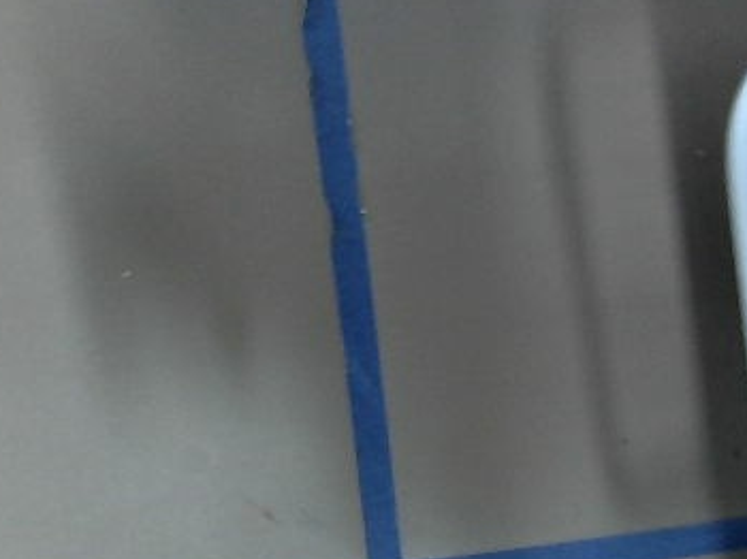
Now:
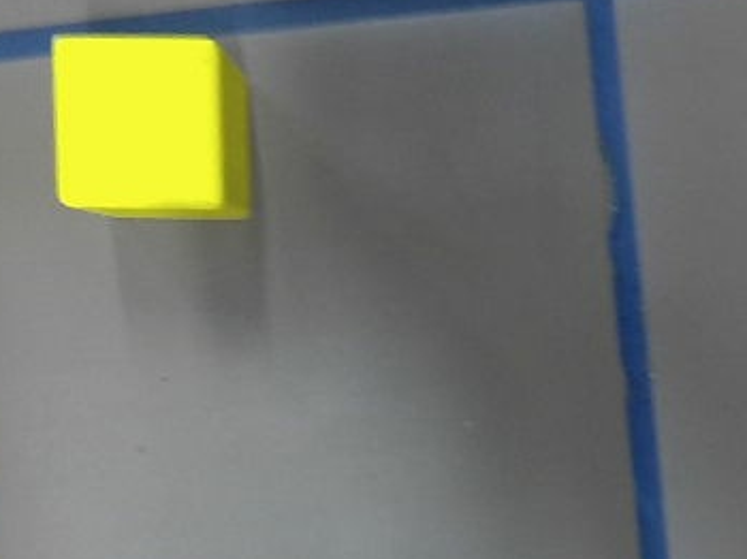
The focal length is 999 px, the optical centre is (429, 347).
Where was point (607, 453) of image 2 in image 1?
[308, 309]
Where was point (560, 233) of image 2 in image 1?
[237, 20]
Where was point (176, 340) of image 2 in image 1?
out of view
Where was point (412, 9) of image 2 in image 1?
out of view
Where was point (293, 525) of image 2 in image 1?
out of view
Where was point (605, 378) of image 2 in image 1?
[302, 213]
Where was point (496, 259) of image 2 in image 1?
[153, 52]
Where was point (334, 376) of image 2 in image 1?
out of view
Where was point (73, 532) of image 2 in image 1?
out of view
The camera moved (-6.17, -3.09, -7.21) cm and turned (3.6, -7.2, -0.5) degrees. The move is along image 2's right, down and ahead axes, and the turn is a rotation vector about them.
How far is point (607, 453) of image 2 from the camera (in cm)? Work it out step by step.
In image 1: (308, 309)
Lens distortion: small
Without the rotation = (308, 309) rotated by (-3.6, 7.2, 0.5) degrees = (434, 371)
Disparity in x = 434 - 607 = -173 px
Pixels from centre = 434 - 429 = 5 px
Depth = (focal length * move right - pixels from centre * move ahead) / disparity = (999 * (-6.17) - 5 * (-7.21)) / (-173) = (-6163.83 - (-36.05)) / (-173) = -6127.78 / (-173) = 35.4 cm
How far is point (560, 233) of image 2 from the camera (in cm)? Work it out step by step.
In image 1: (237, 20)
Lens distortion: small
Without the rotation = (237, 20) rotated by (-3.6, 7.2, 0.5) degrees = (370, 92)
Disparity in x = 370 - 560 = -190 px
Pixels from centre = 370 - 429 = -59 px
Depth = (focal length * move right - pixels from centre * move ahead) / disparity = (999 * (-6.17) - (-59) * (-7.21)) / (-190) = (-6163.83 - 425.39) / (-190) = -6589.22 / (-190) = 34.7 cm
